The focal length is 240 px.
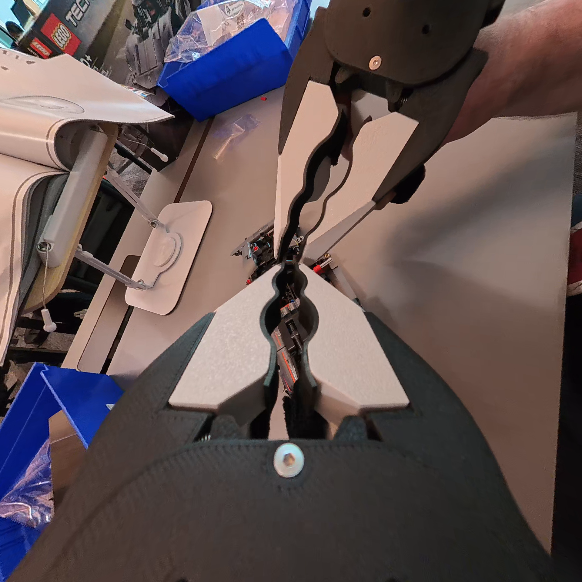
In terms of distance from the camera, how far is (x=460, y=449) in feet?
0.178

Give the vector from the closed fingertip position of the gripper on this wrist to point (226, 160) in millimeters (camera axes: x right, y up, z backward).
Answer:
(-128, 243, -331)

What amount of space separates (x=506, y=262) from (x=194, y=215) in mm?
467

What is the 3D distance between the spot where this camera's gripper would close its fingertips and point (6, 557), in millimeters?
515

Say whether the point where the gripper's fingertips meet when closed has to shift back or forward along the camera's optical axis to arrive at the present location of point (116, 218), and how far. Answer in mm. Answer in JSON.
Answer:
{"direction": "forward", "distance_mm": 1019}

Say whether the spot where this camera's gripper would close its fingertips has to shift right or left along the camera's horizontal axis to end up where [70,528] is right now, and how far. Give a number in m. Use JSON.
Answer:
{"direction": "left", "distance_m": 0.040}

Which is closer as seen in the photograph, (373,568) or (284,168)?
(373,568)

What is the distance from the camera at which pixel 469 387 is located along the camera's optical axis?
203 millimetres

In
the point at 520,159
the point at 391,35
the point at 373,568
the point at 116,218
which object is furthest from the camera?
the point at 116,218

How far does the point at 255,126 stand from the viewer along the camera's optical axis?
469mm

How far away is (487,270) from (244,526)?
267mm

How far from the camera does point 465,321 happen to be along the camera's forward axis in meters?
0.219

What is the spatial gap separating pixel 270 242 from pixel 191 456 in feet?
0.953

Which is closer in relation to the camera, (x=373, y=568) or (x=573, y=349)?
(x=373, y=568)

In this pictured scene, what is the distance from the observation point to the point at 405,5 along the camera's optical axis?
11.1cm

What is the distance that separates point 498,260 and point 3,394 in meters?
2.598

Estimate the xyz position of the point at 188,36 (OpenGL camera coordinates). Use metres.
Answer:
(-0.179, 0.446, -0.427)

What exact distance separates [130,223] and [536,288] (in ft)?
2.384

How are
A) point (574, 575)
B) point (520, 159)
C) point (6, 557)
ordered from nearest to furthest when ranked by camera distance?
1. point (574, 575)
2. point (520, 159)
3. point (6, 557)

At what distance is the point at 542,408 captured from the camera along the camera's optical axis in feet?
0.591

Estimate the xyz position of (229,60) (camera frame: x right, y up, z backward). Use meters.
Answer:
(-0.109, 0.412, -0.435)

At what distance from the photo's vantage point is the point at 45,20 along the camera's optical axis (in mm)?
379

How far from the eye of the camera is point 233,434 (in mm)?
56

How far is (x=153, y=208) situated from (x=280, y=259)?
52.9cm

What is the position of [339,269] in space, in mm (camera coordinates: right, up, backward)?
(56, 25, -281)

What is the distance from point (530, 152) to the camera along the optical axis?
236mm

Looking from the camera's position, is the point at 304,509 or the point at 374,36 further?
the point at 374,36
